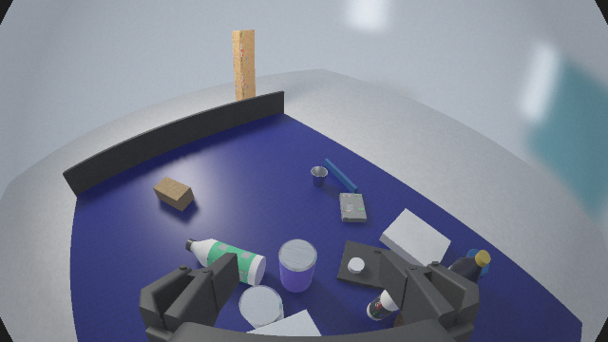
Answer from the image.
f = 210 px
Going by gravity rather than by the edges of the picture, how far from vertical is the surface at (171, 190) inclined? 89°.
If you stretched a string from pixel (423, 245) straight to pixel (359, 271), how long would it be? 7.5 inches.
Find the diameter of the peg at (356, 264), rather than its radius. 1.4 inches.
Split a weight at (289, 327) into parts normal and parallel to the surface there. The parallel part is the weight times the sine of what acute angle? 0°.
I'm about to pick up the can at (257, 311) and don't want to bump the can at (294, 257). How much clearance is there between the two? 1.7 inches.
